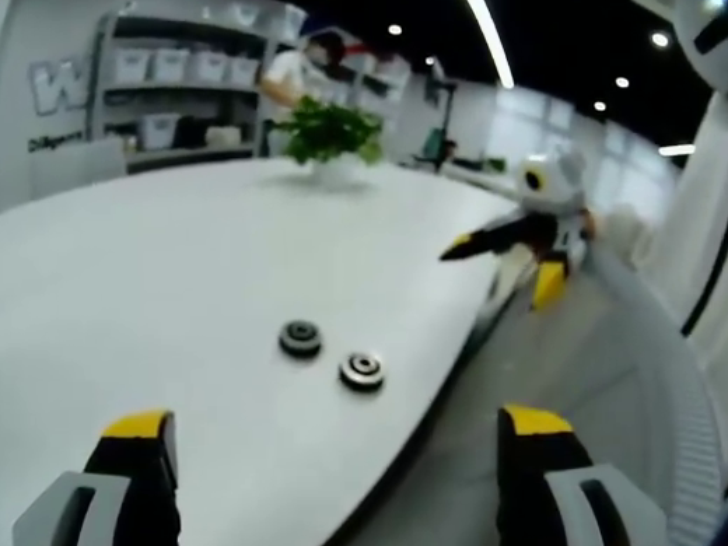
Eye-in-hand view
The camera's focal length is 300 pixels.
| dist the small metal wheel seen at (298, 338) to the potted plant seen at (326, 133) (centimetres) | 75.4 |
